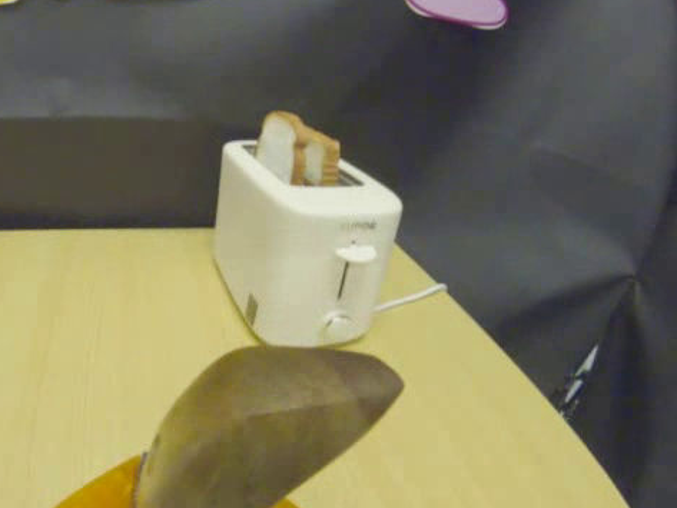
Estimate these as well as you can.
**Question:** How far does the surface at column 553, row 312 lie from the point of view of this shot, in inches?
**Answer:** 29.7 in

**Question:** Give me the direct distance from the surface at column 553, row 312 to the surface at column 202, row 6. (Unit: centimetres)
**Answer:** 74.5 cm

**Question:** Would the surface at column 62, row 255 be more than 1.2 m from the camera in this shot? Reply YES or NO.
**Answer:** NO

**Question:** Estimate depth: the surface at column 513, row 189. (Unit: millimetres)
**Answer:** 685 mm

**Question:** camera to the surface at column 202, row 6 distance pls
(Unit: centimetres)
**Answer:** 45.5 cm

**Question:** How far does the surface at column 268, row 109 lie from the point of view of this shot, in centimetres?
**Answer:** 54.4 cm

